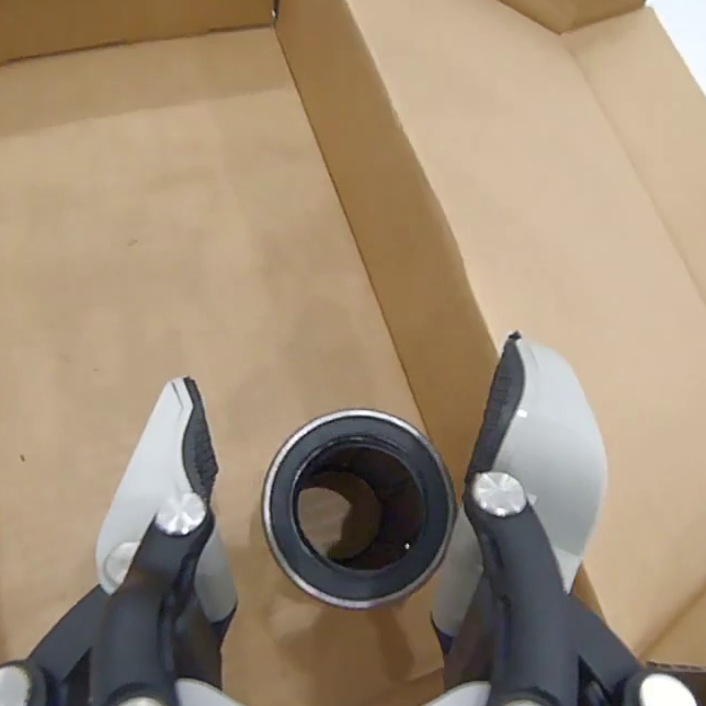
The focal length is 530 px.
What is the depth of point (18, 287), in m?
0.21
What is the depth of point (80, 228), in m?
0.22
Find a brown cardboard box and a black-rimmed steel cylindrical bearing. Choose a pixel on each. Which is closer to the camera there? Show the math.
Brown cardboard box: pixel (35, 164), depth ≈ 22.4 cm
Black-rimmed steel cylindrical bearing: pixel (376, 450), depth ≈ 14.4 cm
Depths: 14.4 < 22.4
Closer to the camera: black-rimmed steel cylindrical bearing
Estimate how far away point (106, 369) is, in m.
0.20
